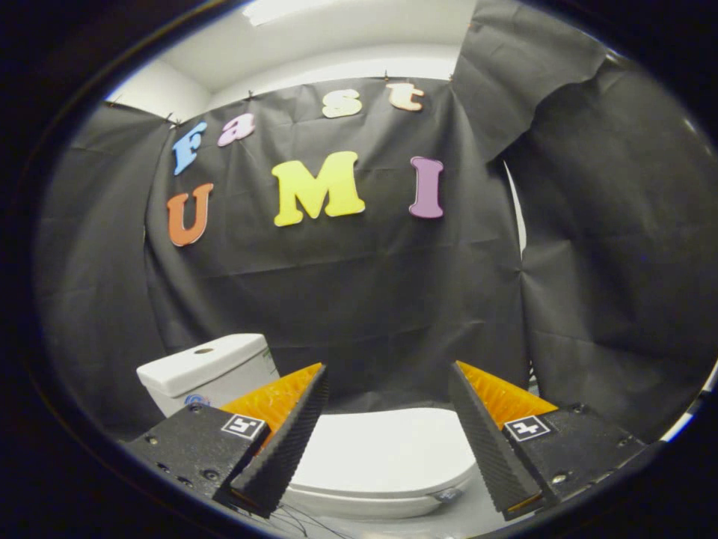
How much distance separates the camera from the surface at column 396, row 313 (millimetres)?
1024 millimetres
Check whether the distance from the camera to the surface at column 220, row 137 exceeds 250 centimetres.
no
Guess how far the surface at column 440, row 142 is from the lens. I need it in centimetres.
97.3 centimetres
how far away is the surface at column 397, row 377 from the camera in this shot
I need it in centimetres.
104.0 centimetres
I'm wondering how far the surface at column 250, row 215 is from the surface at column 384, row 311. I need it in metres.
0.807 metres
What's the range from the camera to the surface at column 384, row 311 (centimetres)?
102.6 centimetres
